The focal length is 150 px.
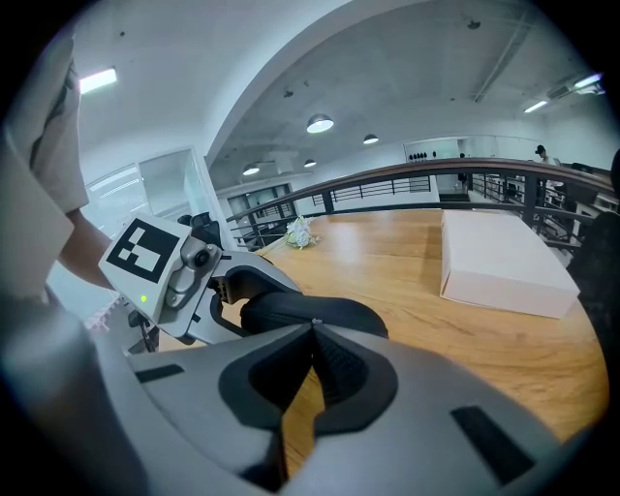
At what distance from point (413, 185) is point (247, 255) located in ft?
19.464

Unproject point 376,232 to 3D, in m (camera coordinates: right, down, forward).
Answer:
(0.221, -0.066, 0.482)

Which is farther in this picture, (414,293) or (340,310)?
(414,293)

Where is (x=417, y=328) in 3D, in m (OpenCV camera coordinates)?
(0.143, 0.105, 0.162)

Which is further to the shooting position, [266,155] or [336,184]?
[266,155]

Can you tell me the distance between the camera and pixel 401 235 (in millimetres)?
411

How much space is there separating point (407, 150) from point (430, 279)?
616.9 cm

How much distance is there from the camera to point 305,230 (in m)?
0.522

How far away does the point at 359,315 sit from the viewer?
0.402 ft

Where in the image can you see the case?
(319, 313)

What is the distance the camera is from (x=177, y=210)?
109.01 inches

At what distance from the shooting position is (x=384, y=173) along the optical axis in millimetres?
684

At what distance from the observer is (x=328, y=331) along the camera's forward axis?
0.090 meters

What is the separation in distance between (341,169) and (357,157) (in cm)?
79.9

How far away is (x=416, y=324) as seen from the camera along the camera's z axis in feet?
0.551

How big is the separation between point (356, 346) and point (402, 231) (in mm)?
476

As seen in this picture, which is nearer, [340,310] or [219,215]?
[340,310]

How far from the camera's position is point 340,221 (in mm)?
726
